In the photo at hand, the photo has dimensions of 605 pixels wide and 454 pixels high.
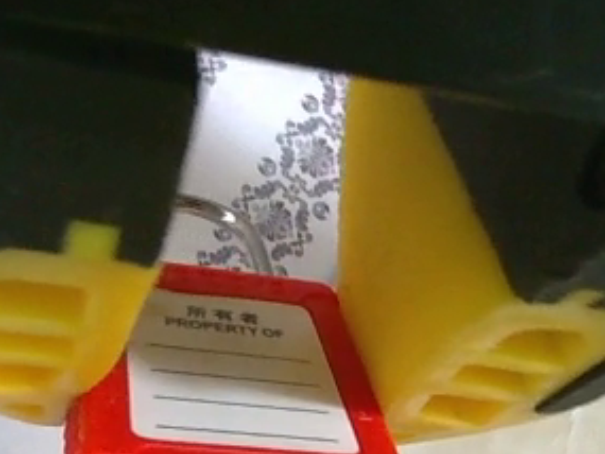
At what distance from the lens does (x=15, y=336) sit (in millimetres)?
79

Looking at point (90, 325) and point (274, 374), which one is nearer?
point (90, 325)

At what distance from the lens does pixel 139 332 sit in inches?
4.09

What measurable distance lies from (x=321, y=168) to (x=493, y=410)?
55.5 cm

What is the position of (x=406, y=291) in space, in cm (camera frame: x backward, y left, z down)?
(-9.4, -1.1, 0.7)

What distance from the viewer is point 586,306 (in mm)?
73

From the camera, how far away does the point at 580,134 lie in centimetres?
6.5

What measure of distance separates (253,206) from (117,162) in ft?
1.890

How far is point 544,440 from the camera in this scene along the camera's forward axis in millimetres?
408

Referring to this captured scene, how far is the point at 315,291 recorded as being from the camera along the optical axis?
0.396 ft

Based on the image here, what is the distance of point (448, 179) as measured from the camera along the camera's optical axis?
85 millimetres

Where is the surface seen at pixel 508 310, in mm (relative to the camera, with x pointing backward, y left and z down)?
(-75, -18, 7)

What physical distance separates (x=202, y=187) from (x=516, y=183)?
1.792 feet

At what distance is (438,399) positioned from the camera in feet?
0.329

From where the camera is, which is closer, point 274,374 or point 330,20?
point 330,20

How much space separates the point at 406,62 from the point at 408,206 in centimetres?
4.9

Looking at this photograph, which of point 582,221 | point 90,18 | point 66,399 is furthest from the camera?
point 66,399

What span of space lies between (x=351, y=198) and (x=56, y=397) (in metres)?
0.046

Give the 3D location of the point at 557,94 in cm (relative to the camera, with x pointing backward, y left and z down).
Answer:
(-4.8, -1.4, -0.7)

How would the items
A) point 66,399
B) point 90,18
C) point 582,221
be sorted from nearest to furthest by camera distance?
point 90,18 < point 582,221 < point 66,399

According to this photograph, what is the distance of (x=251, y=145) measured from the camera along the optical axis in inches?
24.59

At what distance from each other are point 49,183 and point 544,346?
0.175 feet

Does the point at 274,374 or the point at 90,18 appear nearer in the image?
the point at 90,18
